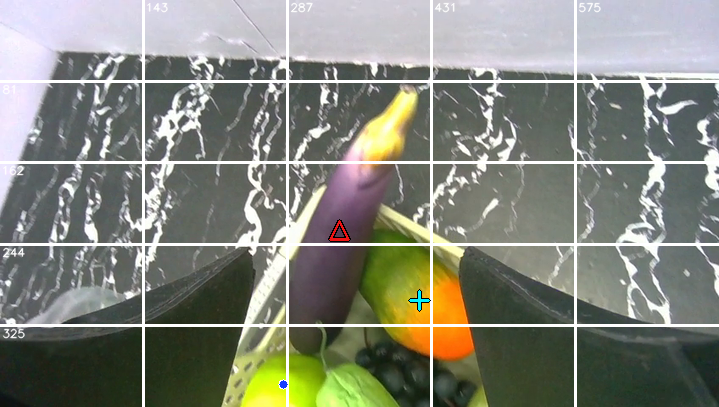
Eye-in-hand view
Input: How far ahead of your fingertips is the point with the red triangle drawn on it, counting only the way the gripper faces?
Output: ~47 millimeters.
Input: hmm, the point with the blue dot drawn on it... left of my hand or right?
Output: Left.
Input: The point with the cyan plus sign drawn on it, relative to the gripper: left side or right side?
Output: Right.
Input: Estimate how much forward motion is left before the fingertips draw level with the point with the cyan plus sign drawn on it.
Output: ~28 millimeters.
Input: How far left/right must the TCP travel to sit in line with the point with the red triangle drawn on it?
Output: 9 millimeters left.
